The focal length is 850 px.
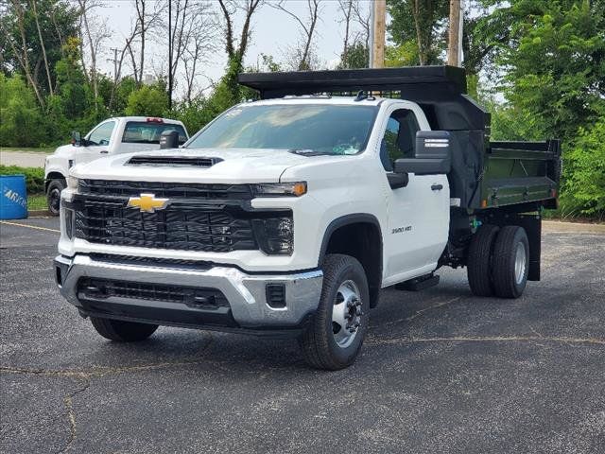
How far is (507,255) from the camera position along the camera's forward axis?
9094 millimetres

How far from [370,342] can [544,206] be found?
14.7 feet

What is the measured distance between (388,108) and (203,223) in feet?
7.69

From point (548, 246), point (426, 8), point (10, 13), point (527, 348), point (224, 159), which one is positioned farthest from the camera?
point (10, 13)

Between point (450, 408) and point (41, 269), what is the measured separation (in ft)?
23.9

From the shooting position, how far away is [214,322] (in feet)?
18.4

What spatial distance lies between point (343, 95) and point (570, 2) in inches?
539

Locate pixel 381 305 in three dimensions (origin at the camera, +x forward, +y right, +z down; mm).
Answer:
(8898, 829, 819)

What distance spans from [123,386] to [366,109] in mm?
3058

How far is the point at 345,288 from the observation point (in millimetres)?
6164

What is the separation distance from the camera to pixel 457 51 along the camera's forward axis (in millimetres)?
23938

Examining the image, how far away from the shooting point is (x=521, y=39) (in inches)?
795

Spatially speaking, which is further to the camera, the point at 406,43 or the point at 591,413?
the point at 406,43

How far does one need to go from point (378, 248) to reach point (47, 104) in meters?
52.3

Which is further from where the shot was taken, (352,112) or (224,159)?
(352,112)

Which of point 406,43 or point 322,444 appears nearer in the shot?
point 322,444

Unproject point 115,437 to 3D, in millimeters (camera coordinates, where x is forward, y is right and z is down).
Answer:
(4715, -1039, 1171)

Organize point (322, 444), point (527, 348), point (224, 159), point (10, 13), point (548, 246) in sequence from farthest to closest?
point (10, 13) → point (548, 246) → point (527, 348) → point (224, 159) → point (322, 444)

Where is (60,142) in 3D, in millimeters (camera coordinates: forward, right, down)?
(50656, -14446, -5060)

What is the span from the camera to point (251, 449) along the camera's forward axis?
451 cm

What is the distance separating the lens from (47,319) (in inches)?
313

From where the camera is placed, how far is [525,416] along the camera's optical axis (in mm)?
5102

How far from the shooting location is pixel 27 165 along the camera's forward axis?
3522cm
